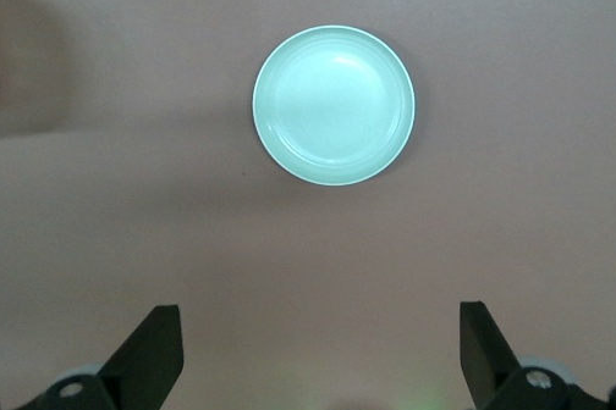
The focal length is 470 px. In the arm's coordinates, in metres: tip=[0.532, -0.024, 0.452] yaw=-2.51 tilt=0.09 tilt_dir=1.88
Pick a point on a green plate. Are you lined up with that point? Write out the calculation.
Green plate: at (334, 105)
Where the gripper would land: (358, 104)
Offset right in the image ~ -0.031 m
Offset up in the image ~ -0.001 m
Image right, in the arm's axes = (cos(yaw), sin(yaw)) = (cos(-2.51), sin(-2.51)) = (-0.807, -0.590)
Image up, in the arm's axes = (-sin(yaw), cos(yaw)) = (0.590, -0.807)
Move = offset right * image right + offset up * image up = -0.031 * (-0.807, -0.590) + (-0.001) * (0.590, -0.807) = (0.024, 0.019) m
Goal = tip + move = (0.532, -0.024) + (0.024, 0.019) = (0.556, -0.005) m
Distance to move = sqrt(0.024**2 + 0.019**2) = 0.031 m
Lined up (within 0.02 m)? 0.031 >= 0.02, so no
